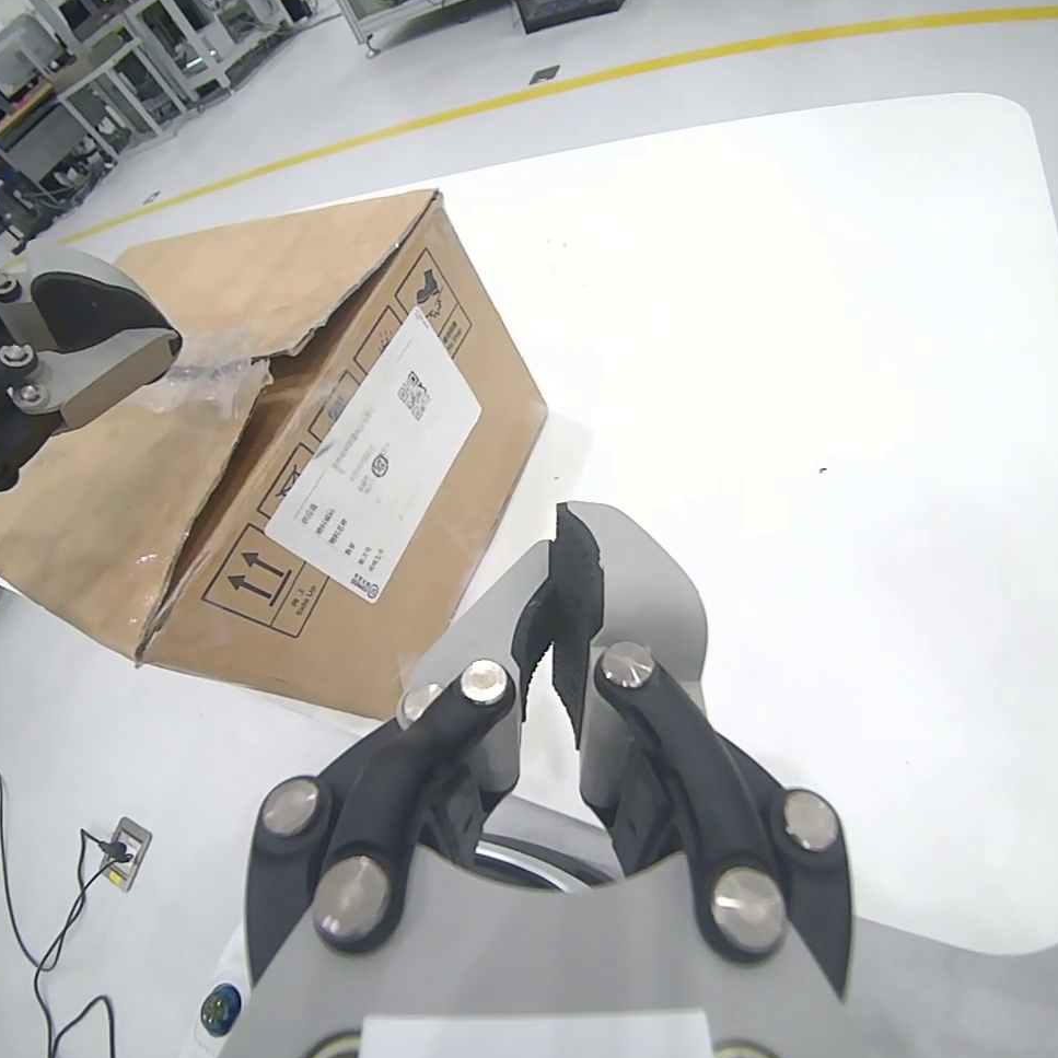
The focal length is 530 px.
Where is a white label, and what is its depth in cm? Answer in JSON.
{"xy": [374, 449], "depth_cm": 24.7}
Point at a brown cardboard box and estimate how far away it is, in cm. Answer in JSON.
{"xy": [243, 281], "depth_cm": 27.1}
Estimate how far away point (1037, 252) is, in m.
0.304
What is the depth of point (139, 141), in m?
4.019
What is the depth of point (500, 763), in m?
0.085
